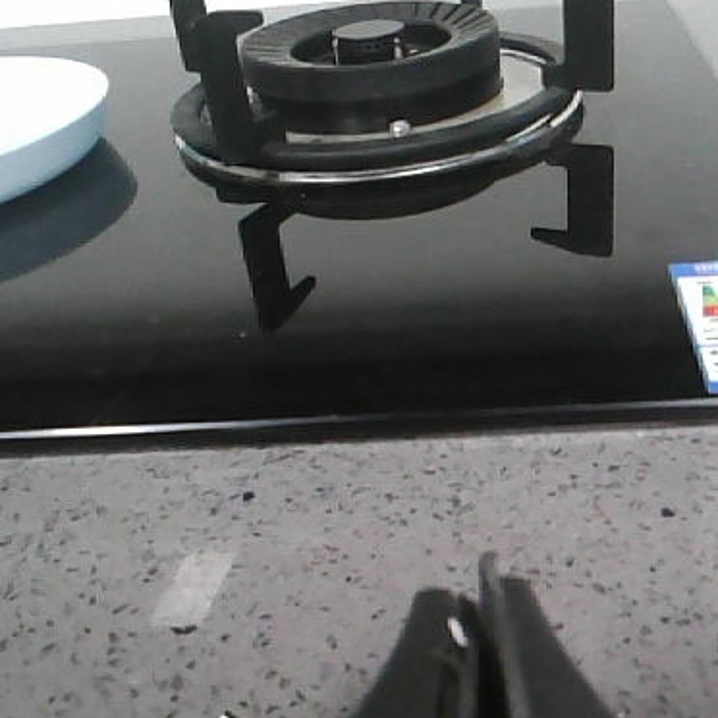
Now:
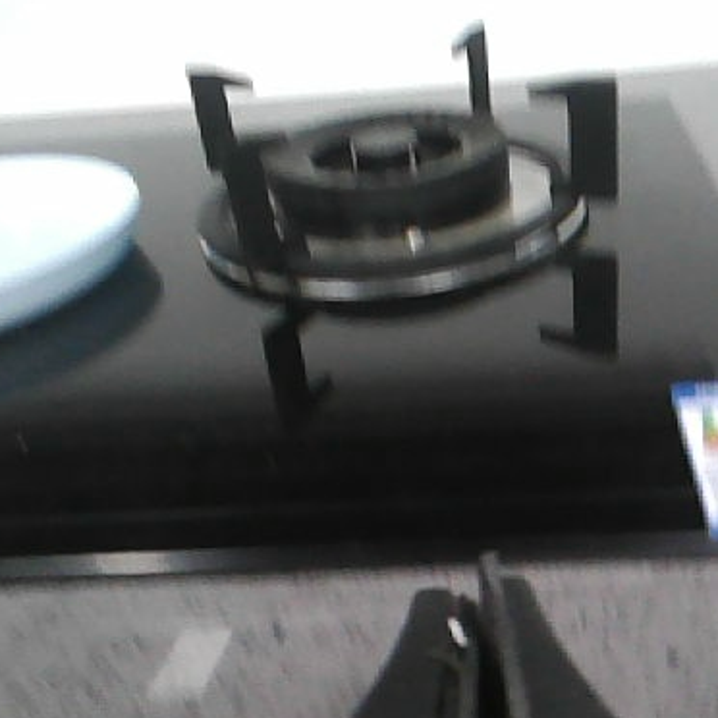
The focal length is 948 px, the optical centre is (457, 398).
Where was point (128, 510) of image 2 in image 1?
[91, 384]
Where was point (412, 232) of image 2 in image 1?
[398, 126]
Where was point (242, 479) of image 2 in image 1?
[213, 354]
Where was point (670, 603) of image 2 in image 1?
[666, 462]
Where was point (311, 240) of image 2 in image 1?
[291, 134]
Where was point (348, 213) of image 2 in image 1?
[330, 105]
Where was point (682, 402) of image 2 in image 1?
[681, 280]
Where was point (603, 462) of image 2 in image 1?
[596, 331]
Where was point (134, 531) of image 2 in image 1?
[96, 404]
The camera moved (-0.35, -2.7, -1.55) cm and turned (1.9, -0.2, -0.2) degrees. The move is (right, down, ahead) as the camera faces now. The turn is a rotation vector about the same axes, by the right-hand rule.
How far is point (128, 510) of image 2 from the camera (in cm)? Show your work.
Match in image 1: (91, 384)
Lens distortion: small
With the camera's turn undone = (91, 384) rotated by (-1.9, 0.2, 0.2) degrees = (95, 414)
Disparity in y = 414 - 510 = -96 px
Pixels from centre = 414 - 398 = 16 px
Depth = (focal length · move down - pixels from centre · move ahead) / disparity = (948 · (-2.7) - 16 · (-1.55)) / (-96) = (-2559.6 - (-24.8)) / (-96) = -2534.8 / (-96) = 26.4 cm
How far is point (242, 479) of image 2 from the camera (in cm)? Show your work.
Match in image 1: (213, 354)
Lens distortion: small
With the camera's turn undone = (213, 354) rotated by (-1.9, 0.2, 0.2) degrees = (217, 385)
Disparity in y = 385 - 479 = -94 px
Pixels from centre = 385 - 398 = -13 px
Depth = (focal length · move down - pixels from centre · move ahead) / disparity = (948 · (-2.7) - (-13) · (-1.55)) / (-94) = (-2559.6 - 20.15) / (-94) = -2579.75 / (-94) = 27.4 cm
